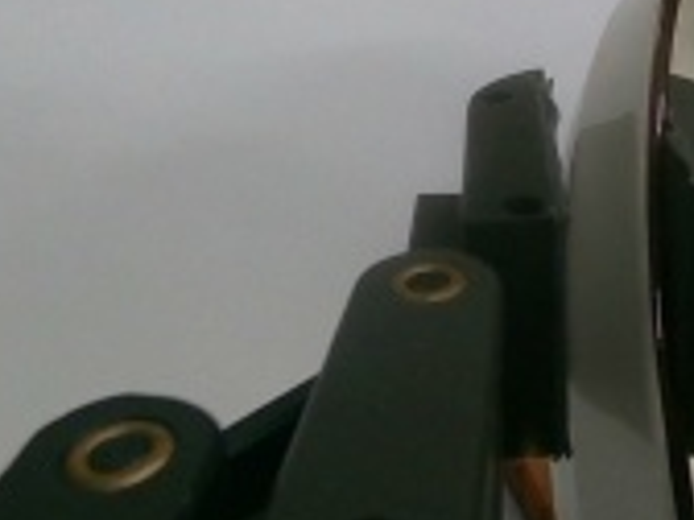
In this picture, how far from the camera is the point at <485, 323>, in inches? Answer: About 2.8 inches.
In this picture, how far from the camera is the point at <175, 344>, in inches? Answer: About 9.3 inches.
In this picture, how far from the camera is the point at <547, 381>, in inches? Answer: About 3.3 inches.
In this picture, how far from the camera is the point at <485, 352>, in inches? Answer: About 2.7 inches.
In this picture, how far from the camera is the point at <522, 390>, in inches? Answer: About 3.4 inches.
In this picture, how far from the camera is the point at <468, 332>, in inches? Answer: About 2.8 inches.
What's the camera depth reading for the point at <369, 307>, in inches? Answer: About 3.0 inches.
